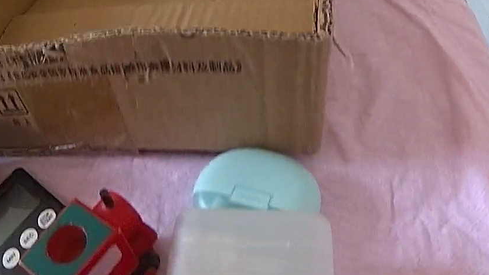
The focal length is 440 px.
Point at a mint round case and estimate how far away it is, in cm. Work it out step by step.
Location: (256, 187)
Endpoints: (198, 177), (316, 182)
Apparent size = √((316 - 198)² + (182 - 177)²) = 118 px
True size ≈ 5.6 cm
Depth = focal length · true size / apparent size = 440 · 5.6 / 118 = 20.9 cm
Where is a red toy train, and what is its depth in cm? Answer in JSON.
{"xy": [92, 257], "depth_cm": 14.6}
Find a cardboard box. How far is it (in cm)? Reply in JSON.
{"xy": [127, 81], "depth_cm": 18.3}
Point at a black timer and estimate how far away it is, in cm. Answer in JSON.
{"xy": [16, 222], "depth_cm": 19.6}
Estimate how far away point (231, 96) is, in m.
0.189
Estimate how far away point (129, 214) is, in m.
0.165
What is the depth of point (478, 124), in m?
0.251
